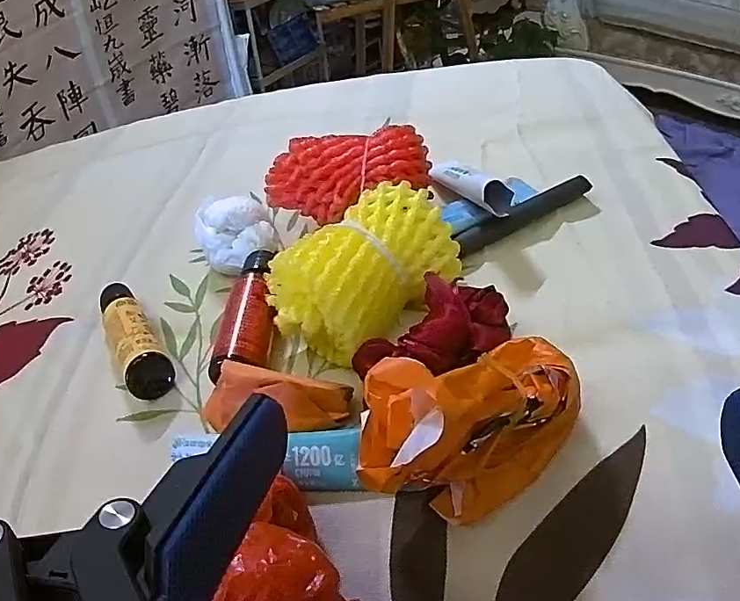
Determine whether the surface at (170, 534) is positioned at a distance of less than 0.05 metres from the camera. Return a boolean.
False
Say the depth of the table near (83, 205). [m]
Around 0.373 metres
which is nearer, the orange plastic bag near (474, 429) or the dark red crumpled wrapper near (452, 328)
The orange plastic bag
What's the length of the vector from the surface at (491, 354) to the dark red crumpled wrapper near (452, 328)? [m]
Around 0.030 metres
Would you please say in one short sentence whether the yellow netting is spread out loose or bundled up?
The yellow netting is bundled up with a band around it.
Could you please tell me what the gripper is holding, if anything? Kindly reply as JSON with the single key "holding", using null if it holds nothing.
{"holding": null}
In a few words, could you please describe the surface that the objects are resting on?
A table with a cream, leaf-patterned tablecloth
